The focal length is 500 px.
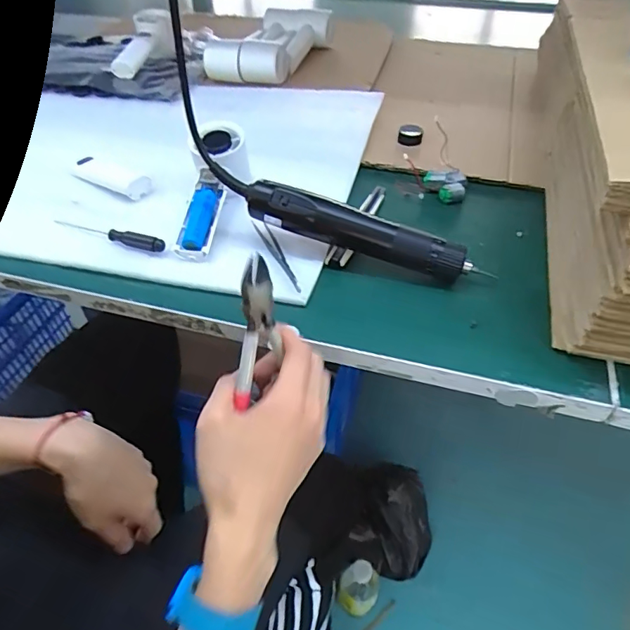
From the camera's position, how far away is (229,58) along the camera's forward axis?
749 mm

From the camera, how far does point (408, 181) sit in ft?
1.80

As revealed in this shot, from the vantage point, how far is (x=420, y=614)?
984 mm

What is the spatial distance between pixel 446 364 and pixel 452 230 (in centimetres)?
18.1

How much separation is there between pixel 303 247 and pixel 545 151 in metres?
0.33

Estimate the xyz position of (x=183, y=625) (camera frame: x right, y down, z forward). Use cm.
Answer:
(-7.3, 17.4, 27.9)

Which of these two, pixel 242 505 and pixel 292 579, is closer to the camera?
pixel 242 505

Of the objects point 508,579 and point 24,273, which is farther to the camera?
point 508,579

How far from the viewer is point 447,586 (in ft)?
3.30

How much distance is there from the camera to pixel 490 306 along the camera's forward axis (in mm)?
423

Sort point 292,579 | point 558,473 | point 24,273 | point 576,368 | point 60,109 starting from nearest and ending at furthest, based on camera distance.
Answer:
point 576,368, point 24,273, point 292,579, point 60,109, point 558,473

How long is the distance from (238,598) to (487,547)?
887 millimetres

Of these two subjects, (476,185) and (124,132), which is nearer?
(476,185)

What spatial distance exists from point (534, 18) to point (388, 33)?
1.353 feet

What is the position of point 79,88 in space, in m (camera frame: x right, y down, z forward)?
(-0.335, -0.321, 0.708)

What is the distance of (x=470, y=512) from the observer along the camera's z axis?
1.04m

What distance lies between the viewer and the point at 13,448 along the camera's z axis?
37.7cm

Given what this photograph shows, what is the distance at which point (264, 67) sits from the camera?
0.74 metres

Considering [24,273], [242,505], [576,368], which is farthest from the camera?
[24,273]

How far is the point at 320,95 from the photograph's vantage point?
68.6 cm

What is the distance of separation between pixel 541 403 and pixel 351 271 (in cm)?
19.3

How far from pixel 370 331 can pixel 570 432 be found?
2.419 feet

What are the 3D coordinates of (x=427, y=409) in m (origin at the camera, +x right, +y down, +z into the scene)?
(0.246, 0.206, 1.087)
